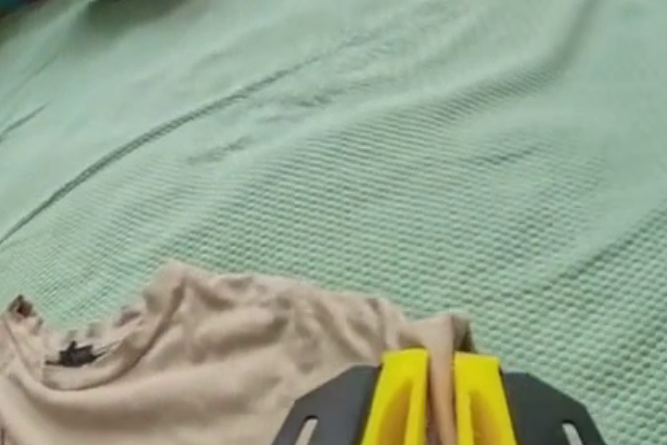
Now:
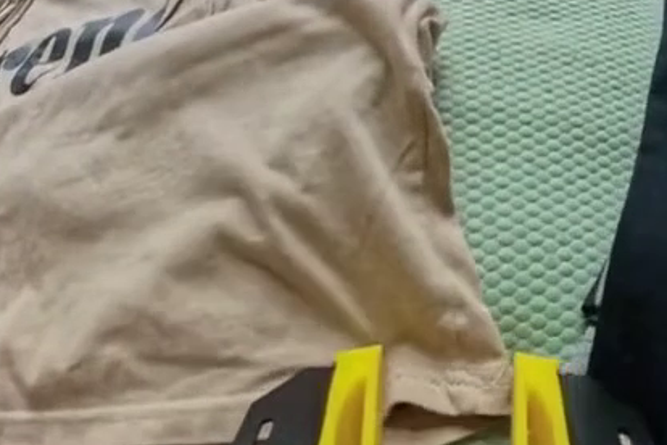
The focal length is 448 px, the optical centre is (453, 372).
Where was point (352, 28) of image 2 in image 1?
out of view
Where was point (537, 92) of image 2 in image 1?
out of view
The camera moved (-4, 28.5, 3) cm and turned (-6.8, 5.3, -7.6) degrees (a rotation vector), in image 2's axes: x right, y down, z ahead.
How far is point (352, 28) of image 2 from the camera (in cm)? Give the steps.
Same point in image 1: out of view, so can't triangulate
Depth ~ 15.8 cm
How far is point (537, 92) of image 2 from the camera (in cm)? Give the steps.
Same point in image 1: out of view, so can't triangulate
Depth ~ 18.3 cm
